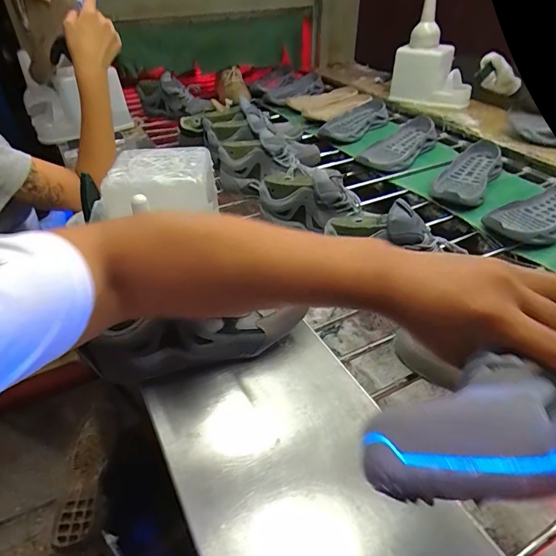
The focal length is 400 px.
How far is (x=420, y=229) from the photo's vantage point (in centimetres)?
60.4

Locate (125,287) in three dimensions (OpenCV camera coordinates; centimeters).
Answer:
(-12.0, 0.7, 31.5)

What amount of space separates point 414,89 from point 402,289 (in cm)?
135.1

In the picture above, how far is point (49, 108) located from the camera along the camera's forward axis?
3.374 ft

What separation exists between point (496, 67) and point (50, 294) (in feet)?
4.65

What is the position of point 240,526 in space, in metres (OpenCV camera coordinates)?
(-0.035, 0.237, 0.384)

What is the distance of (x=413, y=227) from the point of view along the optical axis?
60.4 cm

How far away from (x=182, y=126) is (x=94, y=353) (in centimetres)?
84.1

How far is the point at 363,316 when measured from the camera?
2.897 ft

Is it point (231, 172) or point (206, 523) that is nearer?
point (206, 523)

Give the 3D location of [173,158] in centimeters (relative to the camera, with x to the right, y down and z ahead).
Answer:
(-16.7, -19.1, 64.3)

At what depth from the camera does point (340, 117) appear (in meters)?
1.27

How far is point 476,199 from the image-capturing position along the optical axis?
875mm

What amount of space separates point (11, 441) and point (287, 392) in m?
1.18

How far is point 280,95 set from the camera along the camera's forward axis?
1.47m

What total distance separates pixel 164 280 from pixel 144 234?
0.132ft

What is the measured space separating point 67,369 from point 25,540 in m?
0.51

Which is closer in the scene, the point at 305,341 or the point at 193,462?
the point at 193,462

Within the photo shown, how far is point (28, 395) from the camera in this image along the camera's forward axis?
0.88m

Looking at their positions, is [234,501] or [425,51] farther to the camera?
[425,51]

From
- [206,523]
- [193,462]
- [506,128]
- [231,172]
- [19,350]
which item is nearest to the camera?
[19,350]

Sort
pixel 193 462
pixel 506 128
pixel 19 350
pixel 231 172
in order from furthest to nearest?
pixel 506 128
pixel 231 172
pixel 193 462
pixel 19 350

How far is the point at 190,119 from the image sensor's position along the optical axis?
1.13 m
